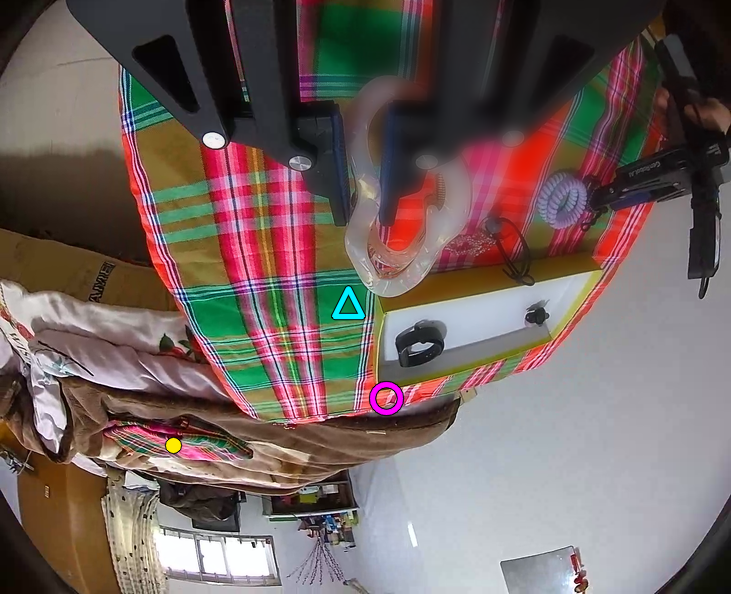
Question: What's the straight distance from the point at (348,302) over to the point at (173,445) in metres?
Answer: 0.737

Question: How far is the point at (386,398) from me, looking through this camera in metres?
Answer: 0.408

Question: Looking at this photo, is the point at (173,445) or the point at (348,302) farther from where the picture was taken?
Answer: point at (173,445)

